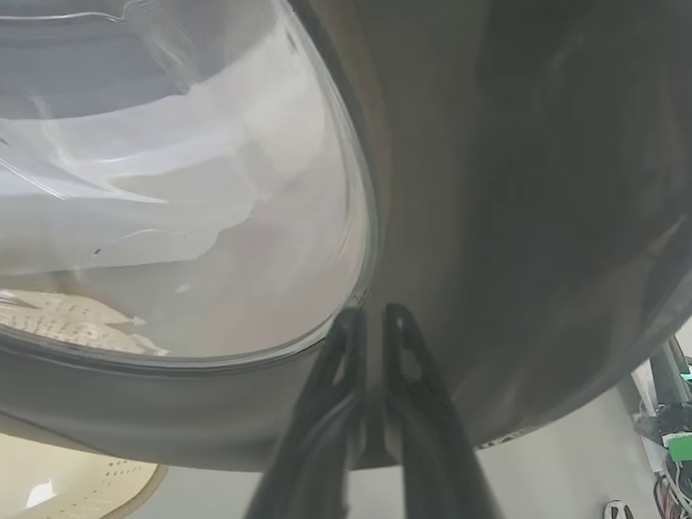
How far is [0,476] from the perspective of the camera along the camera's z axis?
1.750 feet

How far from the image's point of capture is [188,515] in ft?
2.002

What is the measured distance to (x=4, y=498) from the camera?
524mm

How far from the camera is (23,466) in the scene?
0.549m
